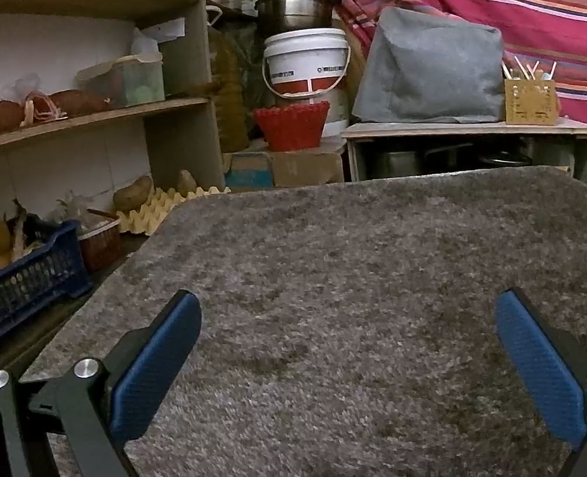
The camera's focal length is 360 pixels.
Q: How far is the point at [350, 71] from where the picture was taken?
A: approx. 117 centimetres
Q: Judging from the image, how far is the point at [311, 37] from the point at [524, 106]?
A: approx. 70 centimetres
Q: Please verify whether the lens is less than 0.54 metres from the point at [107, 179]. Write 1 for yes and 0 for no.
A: 0
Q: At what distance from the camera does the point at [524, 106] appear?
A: approx. 81 centimetres
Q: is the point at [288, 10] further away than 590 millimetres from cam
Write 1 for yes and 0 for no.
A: 1
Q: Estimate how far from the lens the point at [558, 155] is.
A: approx. 85 centimetres
